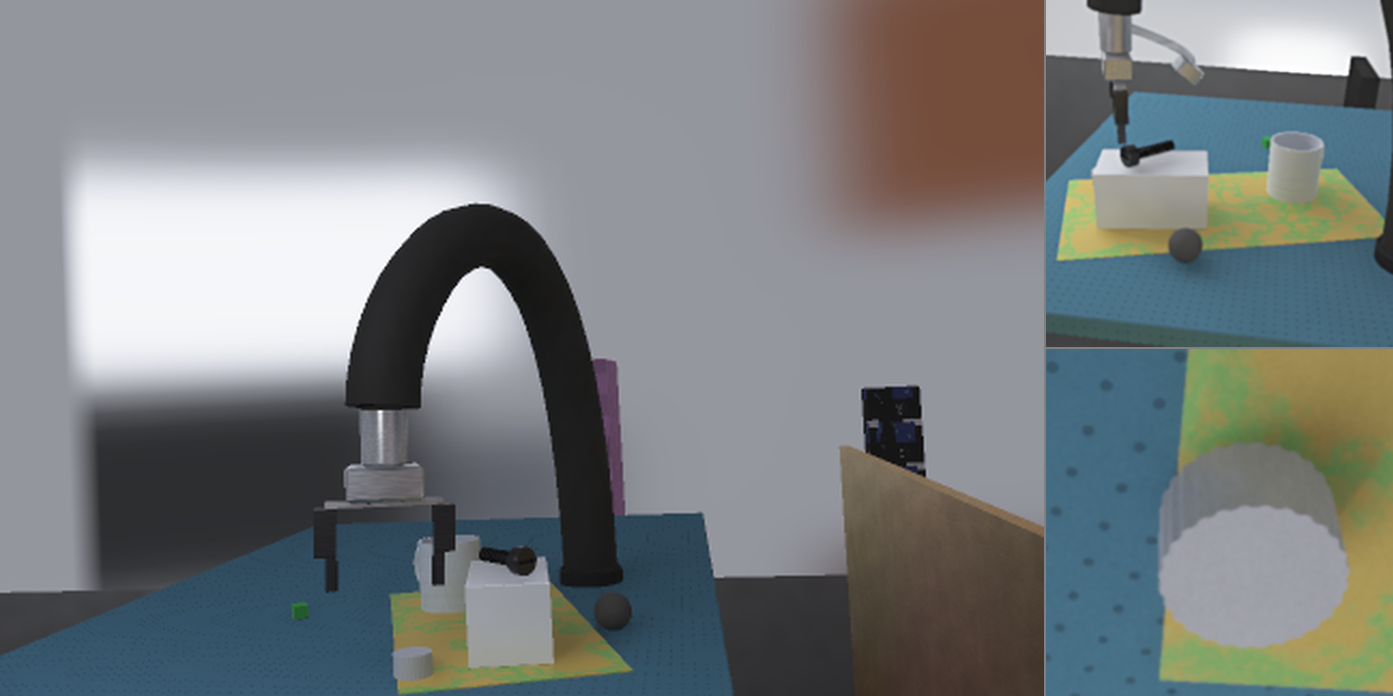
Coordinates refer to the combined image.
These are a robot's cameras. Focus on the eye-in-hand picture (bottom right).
Need depth of the cap at (1250,545) from the camera. Report lengths in millimetres.
~186 mm
Need depth of pixel (1108,601) from the camera. Report lengths in millimetres.
~227 mm
Need depth of pixel (1095,387) from the camera. Report lengths in millimetres.
~190 mm
Need depth of pixel (1308,404) from the camera. Report lengths in millimetres.
~193 mm
Need depth of pixel (1140,568) from the camera. Report lengths in millimetres.
~221 mm
In three-dimensional space, how far apart are the cap at (1250,545) and pixel (1140,568)? Report lengths in millimetres.
~43 mm
distance pixel (1108,601) and pixel (1095,387)
Report lengths in millimetres.
~61 mm
